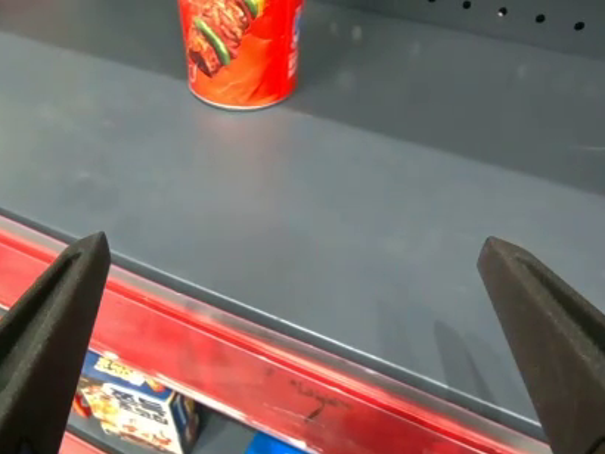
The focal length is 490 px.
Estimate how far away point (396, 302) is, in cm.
18.0
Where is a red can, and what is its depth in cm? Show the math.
Pixel: (241, 31)
Edges: (186, 54), (297, 54)
Size in the image = 297 - 186 = 111 px
Real size ~ 5.8 cm
Distance = focal length * real size / size in the image = 490 * 5.8 / 111 = 25.6 cm
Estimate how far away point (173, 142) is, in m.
0.239
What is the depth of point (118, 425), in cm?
49.6
